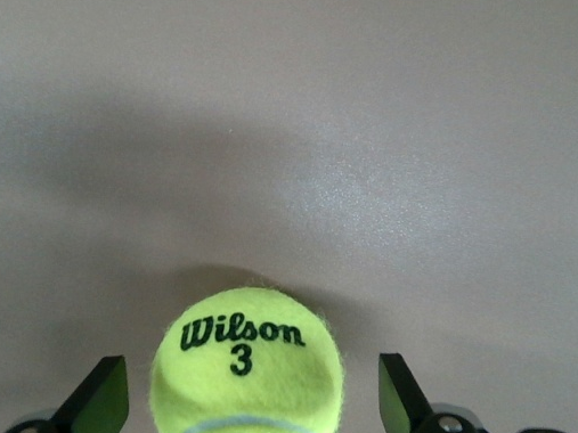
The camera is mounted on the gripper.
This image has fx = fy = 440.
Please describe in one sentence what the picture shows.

A yellow-green Wilson tennis ball marked with the number 3 rests on a plain greyish surface between two dark gripper fingers.

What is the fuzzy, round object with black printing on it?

A tennis ball

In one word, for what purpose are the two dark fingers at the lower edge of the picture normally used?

Gripping

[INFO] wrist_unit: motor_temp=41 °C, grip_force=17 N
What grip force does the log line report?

The log line reports a grip force of 17 N.

Estimate how far from the lens the surface at (437, 315) is.

approx. 20.0 cm

